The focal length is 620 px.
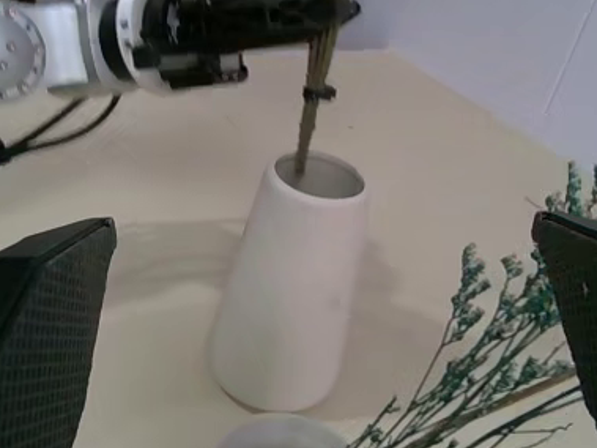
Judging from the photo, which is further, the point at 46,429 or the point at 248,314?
the point at 248,314

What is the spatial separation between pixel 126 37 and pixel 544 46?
63.1 centimetres

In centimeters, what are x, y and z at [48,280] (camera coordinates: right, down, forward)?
(-3.0, 0.7, 7.5)

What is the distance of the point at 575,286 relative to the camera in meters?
0.093

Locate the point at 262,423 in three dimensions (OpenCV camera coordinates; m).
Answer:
(-0.011, 0.062, 0.199)

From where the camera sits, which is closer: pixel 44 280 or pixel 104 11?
pixel 44 280

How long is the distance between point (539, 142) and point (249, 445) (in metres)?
0.720

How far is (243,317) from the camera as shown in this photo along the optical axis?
1.128ft

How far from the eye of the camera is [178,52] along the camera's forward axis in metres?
0.310

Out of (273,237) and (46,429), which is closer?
(46,429)

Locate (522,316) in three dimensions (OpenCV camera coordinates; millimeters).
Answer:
(59, 24, 167)

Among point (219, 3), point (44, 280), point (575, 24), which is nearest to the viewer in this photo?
point (44, 280)

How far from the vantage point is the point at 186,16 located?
308 millimetres

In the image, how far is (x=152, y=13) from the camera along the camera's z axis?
0.309m

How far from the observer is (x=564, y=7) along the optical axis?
75.3 cm

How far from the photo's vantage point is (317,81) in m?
0.304

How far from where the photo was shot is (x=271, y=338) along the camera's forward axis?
1.105ft

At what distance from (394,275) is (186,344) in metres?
0.180

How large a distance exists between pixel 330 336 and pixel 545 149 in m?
0.572

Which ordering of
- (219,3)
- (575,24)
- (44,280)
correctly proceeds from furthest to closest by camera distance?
(575,24) > (219,3) > (44,280)

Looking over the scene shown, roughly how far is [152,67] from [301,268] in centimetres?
12.8

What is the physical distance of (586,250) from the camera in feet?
0.294

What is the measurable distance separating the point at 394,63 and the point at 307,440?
84.3cm
